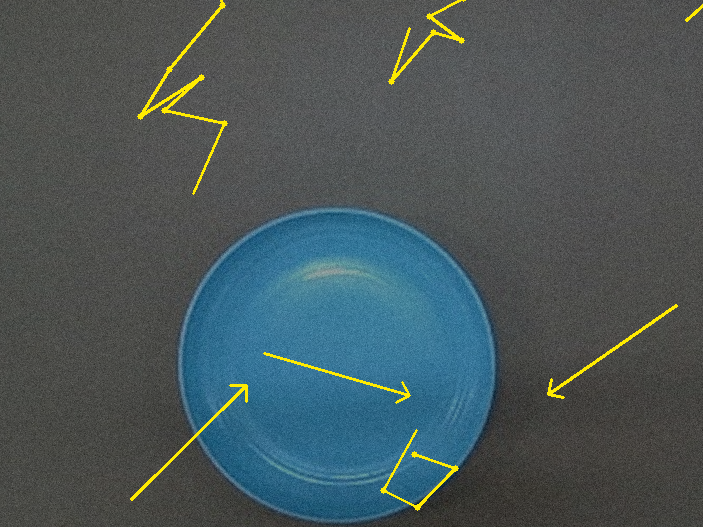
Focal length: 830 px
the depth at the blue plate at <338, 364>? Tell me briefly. The depth is 0.532 meters.
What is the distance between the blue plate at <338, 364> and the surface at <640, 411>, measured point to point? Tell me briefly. About 0.198 meters, straight-line.
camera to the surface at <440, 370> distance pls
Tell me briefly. Depth: 0.525 meters.
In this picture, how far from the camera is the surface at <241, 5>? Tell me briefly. 0.536 meters from the camera.
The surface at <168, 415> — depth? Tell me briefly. The surface at <168, 415> sits about 0.552 meters away.
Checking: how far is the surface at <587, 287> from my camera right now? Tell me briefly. Estimated at 0.522 meters.
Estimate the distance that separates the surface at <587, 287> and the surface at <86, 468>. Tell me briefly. Roughly 0.350 meters.
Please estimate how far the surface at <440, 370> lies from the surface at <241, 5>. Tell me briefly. Close to 0.267 meters.
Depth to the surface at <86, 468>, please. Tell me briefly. Maybe 0.559 meters.
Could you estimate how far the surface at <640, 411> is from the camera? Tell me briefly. Its depth is about 0.521 meters.
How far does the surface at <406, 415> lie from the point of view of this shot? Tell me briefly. Roughly 0.527 meters from the viewpoint.
